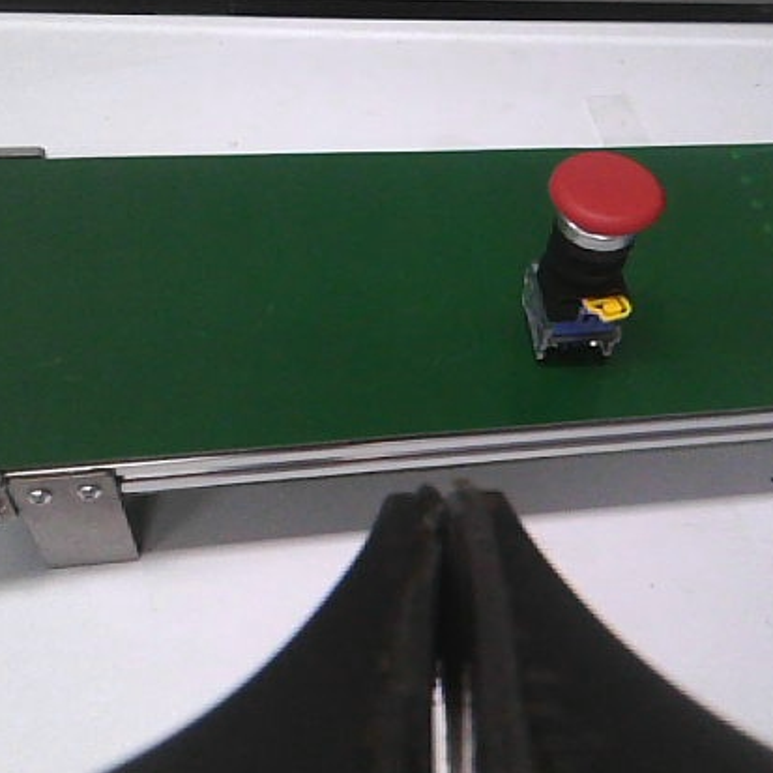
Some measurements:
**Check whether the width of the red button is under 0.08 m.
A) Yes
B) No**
A) Yes

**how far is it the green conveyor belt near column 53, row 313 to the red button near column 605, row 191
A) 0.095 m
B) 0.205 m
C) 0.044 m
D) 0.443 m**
B) 0.205 m

